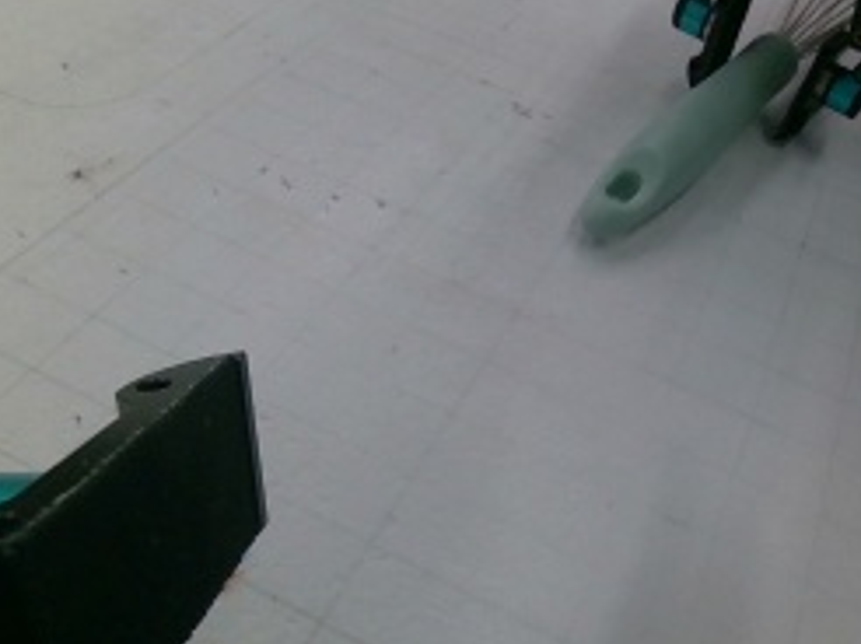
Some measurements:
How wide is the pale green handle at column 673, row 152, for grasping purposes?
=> 2.4cm
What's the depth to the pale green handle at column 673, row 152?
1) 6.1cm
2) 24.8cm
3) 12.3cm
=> 2) 24.8cm
